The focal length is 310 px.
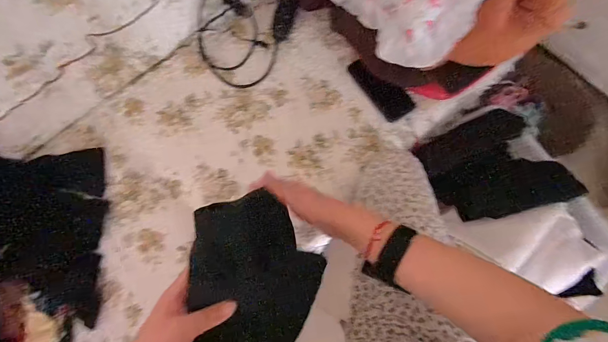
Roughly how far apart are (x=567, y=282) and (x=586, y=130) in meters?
0.726

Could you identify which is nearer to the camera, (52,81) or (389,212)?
(389,212)

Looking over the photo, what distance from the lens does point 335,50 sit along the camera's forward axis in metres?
0.722

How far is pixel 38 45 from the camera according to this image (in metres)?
0.539

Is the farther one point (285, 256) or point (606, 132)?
point (606, 132)

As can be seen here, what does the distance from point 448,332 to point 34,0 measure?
805 mm

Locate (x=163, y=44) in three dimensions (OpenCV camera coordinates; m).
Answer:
(-0.304, -0.272, 0.673)

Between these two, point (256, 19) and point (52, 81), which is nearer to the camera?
point (52, 81)

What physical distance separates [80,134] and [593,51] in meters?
1.742

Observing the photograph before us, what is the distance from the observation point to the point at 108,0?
563 mm

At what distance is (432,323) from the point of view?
16.79 inches

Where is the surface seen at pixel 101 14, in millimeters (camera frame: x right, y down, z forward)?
(-368, -286, 568)

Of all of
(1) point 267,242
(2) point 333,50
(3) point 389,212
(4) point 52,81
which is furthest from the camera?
(2) point 333,50

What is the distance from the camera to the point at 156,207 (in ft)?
2.002

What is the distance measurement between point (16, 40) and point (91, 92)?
0.473ft

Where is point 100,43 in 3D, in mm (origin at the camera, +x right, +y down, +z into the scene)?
(-382, -240, 588)

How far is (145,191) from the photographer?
61.3 centimetres

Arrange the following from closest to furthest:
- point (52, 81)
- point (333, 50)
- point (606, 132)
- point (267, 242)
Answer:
point (267, 242), point (52, 81), point (333, 50), point (606, 132)

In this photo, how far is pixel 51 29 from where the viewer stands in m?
0.538

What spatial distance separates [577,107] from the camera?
110.0cm

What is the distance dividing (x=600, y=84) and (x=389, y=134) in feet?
3.759

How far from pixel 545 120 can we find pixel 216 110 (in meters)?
1.218

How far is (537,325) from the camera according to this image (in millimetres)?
280
